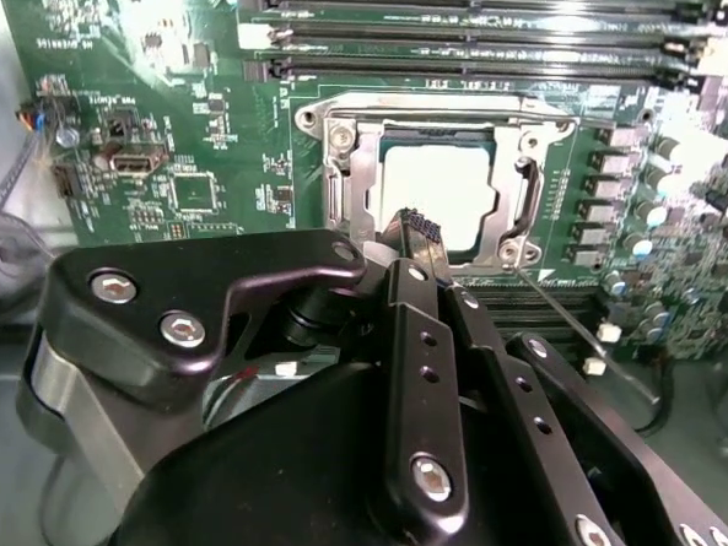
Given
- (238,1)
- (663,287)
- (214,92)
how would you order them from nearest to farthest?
(238,1) → (214,92) → (663,287)

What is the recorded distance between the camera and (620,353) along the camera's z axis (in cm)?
24.4

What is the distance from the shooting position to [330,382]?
0.08 metres

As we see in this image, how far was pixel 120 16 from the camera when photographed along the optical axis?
157 millimetres

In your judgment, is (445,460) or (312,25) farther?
(312,25)

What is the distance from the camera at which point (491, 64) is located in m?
0.17

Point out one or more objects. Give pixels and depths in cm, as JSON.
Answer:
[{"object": "cpu cover", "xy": [349, 168], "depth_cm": 18.4}, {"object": "thin dark rod", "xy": [566, 314], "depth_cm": 21.7}, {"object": "green motherboard", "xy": [161, 104], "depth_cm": 17.2}]

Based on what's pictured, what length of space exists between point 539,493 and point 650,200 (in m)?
0.17

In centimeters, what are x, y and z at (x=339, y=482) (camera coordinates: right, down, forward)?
(-0.3, 2.9, 6.6)

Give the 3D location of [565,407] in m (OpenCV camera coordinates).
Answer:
(0.044, 0.030, 0.106)

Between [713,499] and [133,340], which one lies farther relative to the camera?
[713,499]

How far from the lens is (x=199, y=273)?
0.281 ft

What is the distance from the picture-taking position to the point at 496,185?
183mm

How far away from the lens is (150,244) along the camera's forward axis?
8.4 cm

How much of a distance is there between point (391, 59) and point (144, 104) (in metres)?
0.09

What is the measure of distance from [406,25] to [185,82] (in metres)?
0.08

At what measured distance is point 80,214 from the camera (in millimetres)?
194

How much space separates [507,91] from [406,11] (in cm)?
4.5
